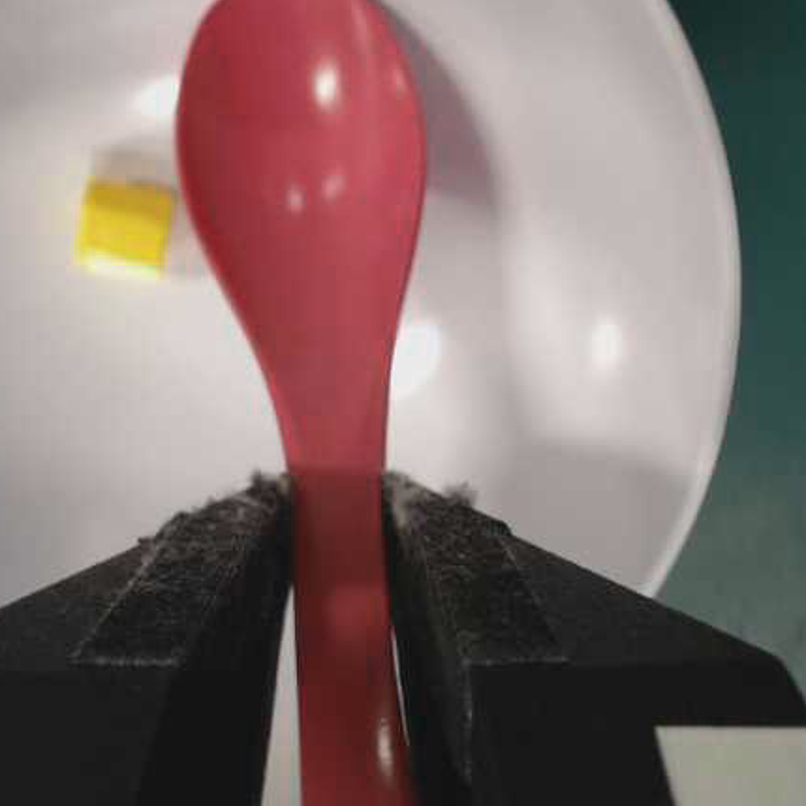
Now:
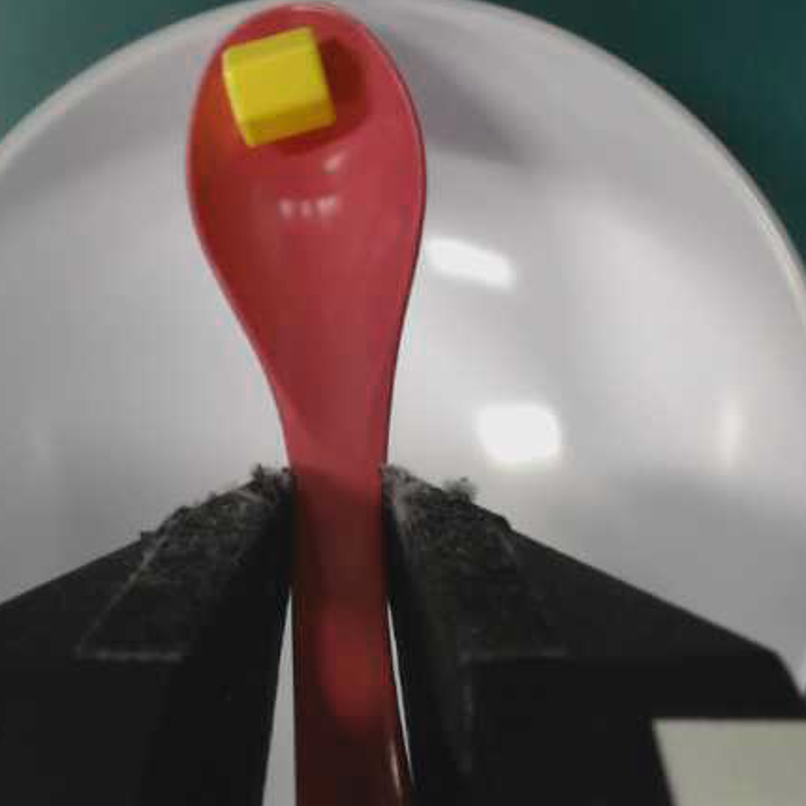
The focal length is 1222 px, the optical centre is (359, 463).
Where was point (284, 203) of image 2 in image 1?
moved
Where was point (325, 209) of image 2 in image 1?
moved
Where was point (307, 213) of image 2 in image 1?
moved
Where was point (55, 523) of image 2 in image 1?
out of view
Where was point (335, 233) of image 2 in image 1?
moved
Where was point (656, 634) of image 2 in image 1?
on the gripper
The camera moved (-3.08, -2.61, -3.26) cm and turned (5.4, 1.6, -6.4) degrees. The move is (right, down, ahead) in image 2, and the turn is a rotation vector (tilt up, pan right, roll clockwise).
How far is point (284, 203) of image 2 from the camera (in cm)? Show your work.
Match in image 1: it moved, so can't triangulate
Depth by eye ≈ 17.5 cm
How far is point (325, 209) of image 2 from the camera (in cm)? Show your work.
Match in image 1: it moved, so can't triangulate
Depth by eye ≈ 17.5 cm
